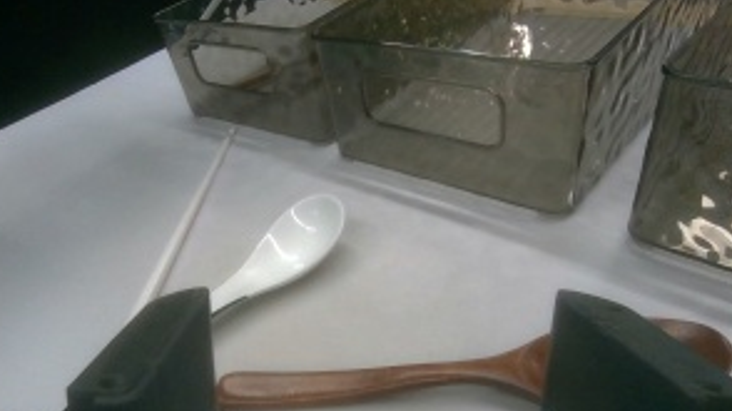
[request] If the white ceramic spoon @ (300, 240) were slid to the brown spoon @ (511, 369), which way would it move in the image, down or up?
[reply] Down
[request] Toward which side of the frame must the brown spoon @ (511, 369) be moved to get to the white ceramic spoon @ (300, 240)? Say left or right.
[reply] Left
